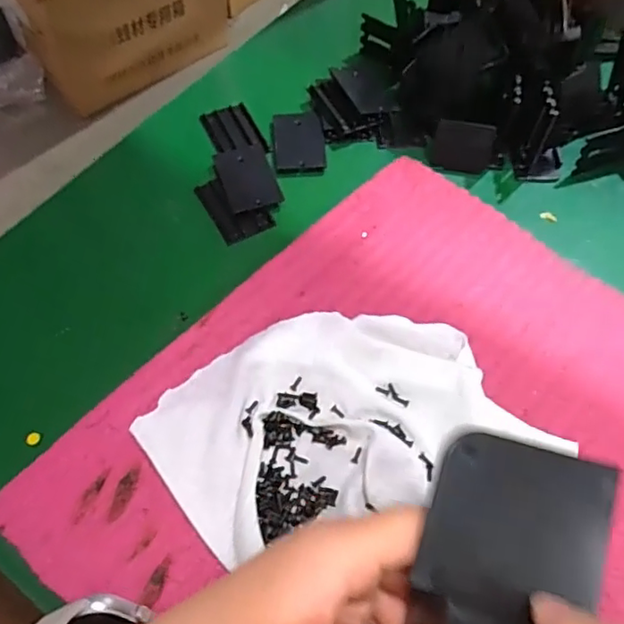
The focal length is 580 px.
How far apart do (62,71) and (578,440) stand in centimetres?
146.3

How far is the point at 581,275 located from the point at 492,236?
60 millimetres

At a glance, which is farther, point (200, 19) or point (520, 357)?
point (200, 19)

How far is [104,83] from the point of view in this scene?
142.4cm

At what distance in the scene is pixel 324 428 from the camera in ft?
1.001

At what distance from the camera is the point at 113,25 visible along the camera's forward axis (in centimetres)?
132.5

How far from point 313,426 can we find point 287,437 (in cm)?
1.5

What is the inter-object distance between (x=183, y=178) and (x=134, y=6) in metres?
1.163

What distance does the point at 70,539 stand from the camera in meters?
0.282

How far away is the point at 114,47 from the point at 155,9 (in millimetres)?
135

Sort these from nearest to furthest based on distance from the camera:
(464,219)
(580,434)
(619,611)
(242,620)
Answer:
(242,620) < (619,611) < (580,434) < (464,219)

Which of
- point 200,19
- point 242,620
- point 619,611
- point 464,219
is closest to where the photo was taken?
point 242,620

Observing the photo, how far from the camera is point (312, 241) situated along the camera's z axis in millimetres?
366

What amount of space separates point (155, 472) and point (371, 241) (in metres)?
0.188

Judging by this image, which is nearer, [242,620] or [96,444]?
[242,620]

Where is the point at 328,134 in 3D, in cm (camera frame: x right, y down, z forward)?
(1.2, -12.9, 42.2)

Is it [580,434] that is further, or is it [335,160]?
[335,160]

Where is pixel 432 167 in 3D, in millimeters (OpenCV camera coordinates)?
(85, -102, 410)

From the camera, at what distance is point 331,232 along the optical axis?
0.372 m

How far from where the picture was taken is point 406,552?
0.205 meters

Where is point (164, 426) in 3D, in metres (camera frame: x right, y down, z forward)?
(-0.078, 0.060, 0.306)

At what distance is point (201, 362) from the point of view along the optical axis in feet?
1.069

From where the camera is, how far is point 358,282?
1.166 feet
